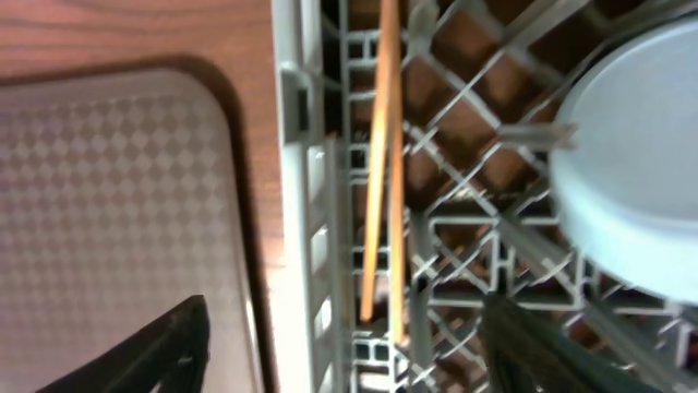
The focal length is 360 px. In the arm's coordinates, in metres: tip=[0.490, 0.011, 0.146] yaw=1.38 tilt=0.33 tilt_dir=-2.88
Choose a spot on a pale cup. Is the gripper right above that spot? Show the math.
Pale cup: pixel (632, 187)
Spot straight below the gripper: (376, 229)
Gap right in the image ≈ 0.099 m
Gap up in the image ≈ 0.033 m
Image right, in the arm's axes = (cos(yaw), sin(yaw)) = (cos(1.38), sin(1.38)) = (0.190, 0.982)
Image up, in the arm's axes = (-sin(yaw), cos(yaw)) = (-0.982, 0.190)
Move = gap right × image right + gap up × image up = 0.099 × (0.190, 0.982) + 0.033 × (-0.982, 0.190) = (-0.014, 0.103) m
New position = tip + move = (0.490, 0.011) + (-0.014, 0.103) = (0.476, 0.114) m
Length of the move = √((-0.014)² + 0.103²) = 0.104 m
Lined up (within 0.02 m)? 0.104 ≥ 0.02, so no
